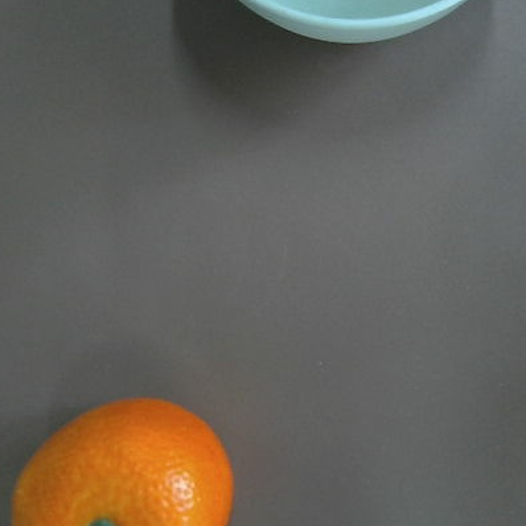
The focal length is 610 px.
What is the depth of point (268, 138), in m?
0.26
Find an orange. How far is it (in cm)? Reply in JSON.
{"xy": [123, 472], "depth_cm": 19.5}
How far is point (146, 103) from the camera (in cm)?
25.9
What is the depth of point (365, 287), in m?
0.25
